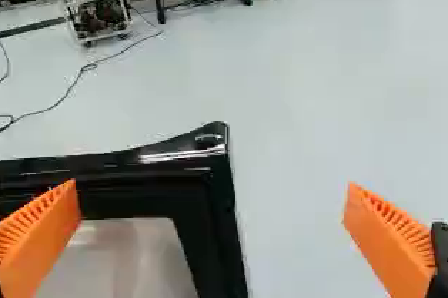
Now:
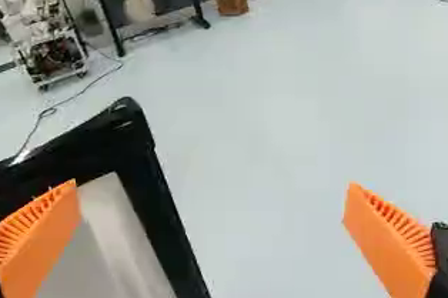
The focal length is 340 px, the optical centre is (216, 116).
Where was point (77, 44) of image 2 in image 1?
[122, 7]
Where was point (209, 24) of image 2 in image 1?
[250, 2]
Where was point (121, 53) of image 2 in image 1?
[162, 20]
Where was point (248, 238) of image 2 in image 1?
[260, 199]
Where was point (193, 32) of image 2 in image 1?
[234, 7]
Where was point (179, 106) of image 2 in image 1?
[211, 76]
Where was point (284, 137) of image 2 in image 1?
[308, 116]
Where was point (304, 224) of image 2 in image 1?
[314, 194]
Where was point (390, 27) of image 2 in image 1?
[434, 24]
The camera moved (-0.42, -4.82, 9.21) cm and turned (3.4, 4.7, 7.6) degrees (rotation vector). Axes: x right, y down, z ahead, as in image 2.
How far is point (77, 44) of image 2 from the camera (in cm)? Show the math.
In image 1: (122, 7)
Lens distortion: small
Corrected for the turn = (122, 7) rotated by (-3.4, -4.7, -7.6) degrees = (80, 41)
Parallax in x = 80 - 77 = 3 px, too small to triangulate
Estimated depth: about 295.1 cm
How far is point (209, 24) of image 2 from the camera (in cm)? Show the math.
In image 1: (250, 2)
Lens distortion: small
Corrected for the turn = (250, 2) rotated by (-3.4, -4.7, -7.6) degrees = (208, 23)
Parallax in x = 208 - 209 = -1 px, too small to triangulate
Estimated depth: about 353.0 cm
